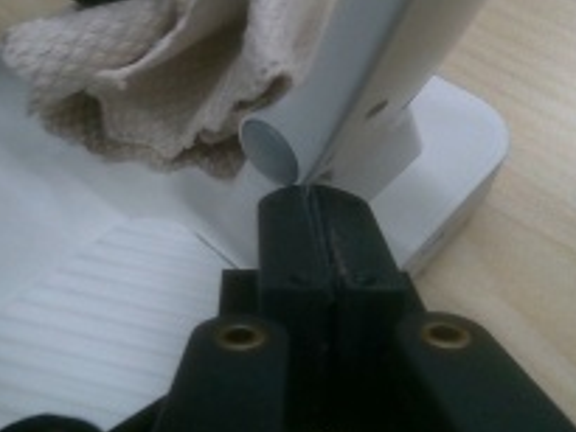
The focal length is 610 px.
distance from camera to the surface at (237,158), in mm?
About 134 millimetres from the camera.
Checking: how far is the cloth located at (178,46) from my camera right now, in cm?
It's 12.2 centimetres away.
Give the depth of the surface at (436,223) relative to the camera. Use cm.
Around 12.4 centimetres.
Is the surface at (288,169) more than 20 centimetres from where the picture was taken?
no
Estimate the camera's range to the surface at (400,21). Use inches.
Its depth is about 2.7 inches.
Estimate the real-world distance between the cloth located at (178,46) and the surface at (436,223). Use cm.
Best guess: 6.3 centimetres.
